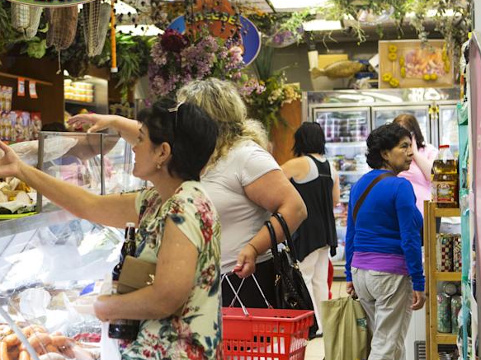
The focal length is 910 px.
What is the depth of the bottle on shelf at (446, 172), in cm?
559.0
